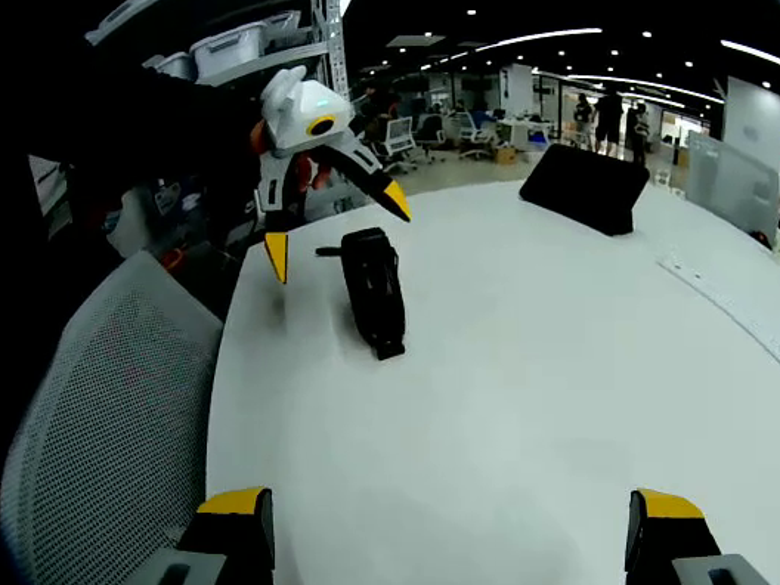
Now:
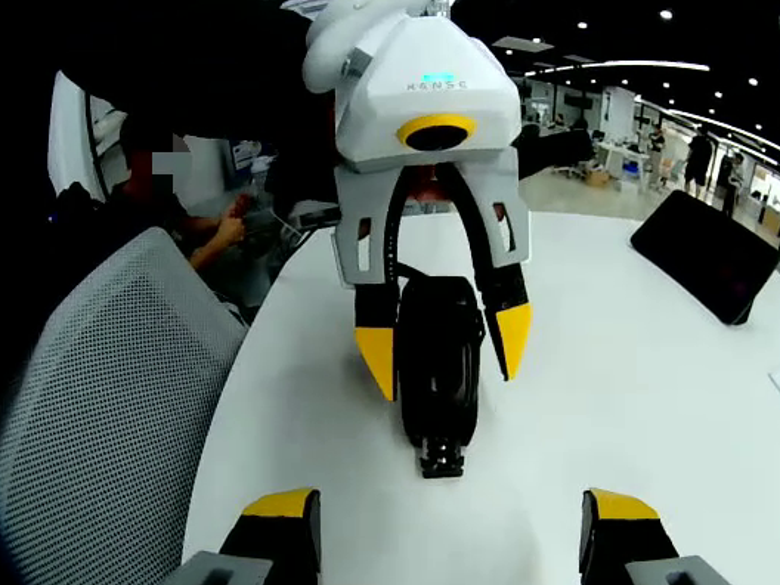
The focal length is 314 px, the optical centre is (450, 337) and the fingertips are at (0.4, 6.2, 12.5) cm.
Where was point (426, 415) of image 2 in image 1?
[374, 317]
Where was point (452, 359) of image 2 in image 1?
[379, 269]
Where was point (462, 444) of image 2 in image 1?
[401, 334]
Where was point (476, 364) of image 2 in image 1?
[395, 276]
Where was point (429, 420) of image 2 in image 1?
[375, 317]
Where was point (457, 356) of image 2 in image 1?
[381, 267]
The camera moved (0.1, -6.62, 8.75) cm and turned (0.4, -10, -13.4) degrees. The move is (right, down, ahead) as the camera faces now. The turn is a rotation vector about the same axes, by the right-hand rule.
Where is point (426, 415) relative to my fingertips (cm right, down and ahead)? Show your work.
Same point in image 1: (374, 317)
Lens distortion: small
Corrected for the turn = (374, 317) rotated by (-0.4, 10, 13.4) degrees = (436, 309)
Disparity in y = 309 - 415 = -106 px
Pixels from centre = 309 - 337 = -28 px
Depth = (focal length × move down - pixels from centre × move ahead) / disparity = (314 × (-6.62) - (-28) × 8.75) / (-106) = (-2078.68 - (-245)) / (-106) = -1833.68 / (-106) = 17.3 cm
Right of the camera ≈ -1.4 cm
Down from the camera ≈ 4.5 cm
From the fingertips = (right, down, depth) - fingertips = (-1.4, 4.5, 17.3) - (0.4, 6.2, 12.5) = (-1.8, -1.7, 4.8) cm
Is that point where the fingertips would close? no
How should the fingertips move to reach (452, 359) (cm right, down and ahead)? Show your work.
Same point in image 1: (379, 269)
Lens distortion: small
Corrected for the turn = (379, 269) rotated by (-0.4, 10, 13.4) degrees = (451, 265)
Disparity in y = 265 - 359 = -94 px
Pixels from centre = 265 - 337 = -72 px
Depth = (focal length × move down - pixels from centre × move ahead) / disparity = (314 × (-6.62) - (-72) × 8.75) / (-94) = (-2078.68 - (-630)) / (-94) = -1448.68 / (-94) = 15.4 cm
Right of the camera = (x - centre x) × depth / focal length = (452 - 450) × 15.4 / 314 = 0.1 cm
Down from the camera = (y - centre y) × depth / focal length = (359 - 337) × 15.4 / 314 = 1.1 cm
From the fingertips = (right, down, depth) - fingertips = (0.1, 1.1, 15.4) - (0.4, 6.2, 12.5) = (-0.3, -5.1, 2.9) cm
Is that point where the fingertips would close? no
